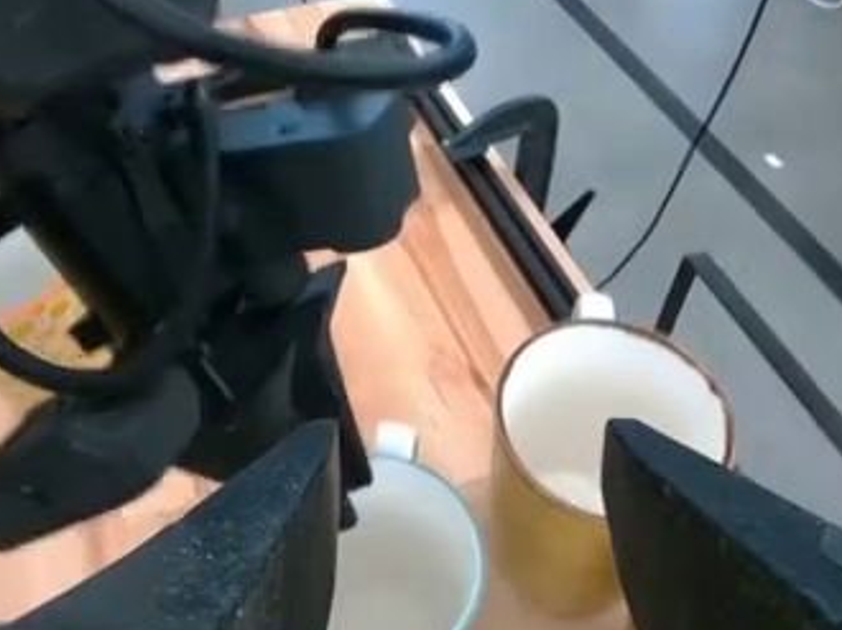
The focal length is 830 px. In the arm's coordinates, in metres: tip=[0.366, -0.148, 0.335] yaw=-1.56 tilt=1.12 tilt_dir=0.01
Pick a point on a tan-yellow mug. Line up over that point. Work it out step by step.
Tan-yellow mug: pixel (598, 371)
Where the gripper would land: below the image
Offset right in the image ≈ 0.073 m
Offset up in the image ≈ 0.156 m
Image right, in the arm's axes = (cos(yaw), sin(yaw)) = (cos(-1.56), sin(-1.56)) = (0.011, -1.000)
Image up, in the arm's axes = (-sin(yaw), cos(yaw)) = (1.000, 0.011)
Move = offset right × image right + offset up × image up = 0.073 × (0.011, -1.000) + 0.156 × (1.000, 0.011) = (0.157, -0.071) m
Target = tip + move = (0.366, -0.148) + (0.157, -0.071) = (0.523, -0.219) m
Length of the move = √(0.157² + (-0.071)²) = 0.172 m
Already lined up (within 0.02 m)? 0.172 ≥ 0.02, so no
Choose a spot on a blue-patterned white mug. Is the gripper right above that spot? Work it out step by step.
Blue-patterned white mug: pixel (412, 570)
Where the gripper would land: below the image
Offset right in the image ≈ -0.005 m
Offset up in the image ≈ 0.076 m
Image right, in the arm's axes = (cos(yaw), sin(yaw)) = (cos(-1.56), sin(-1.56)) = (0.011, -1.000)
Image up, in the arm's axes = (-sin(yaw), cos(yaw)) = (1.000, 0.011)
Move = offset right × image right + offset up × image up = -0.005 × (0.011, -1.000) + 0.076 × (1.000, 0.011) = (0.076, 0.006) m
Target = tip + move = (0.366, -0.148) + (0.076, 0.006) = (0.442, -0.142) m
Length of the move = √(0.076² + 0.006²) = 0.076 m
Lined up (within 0.02 m)? 0.076 ≥ 0.02, so no
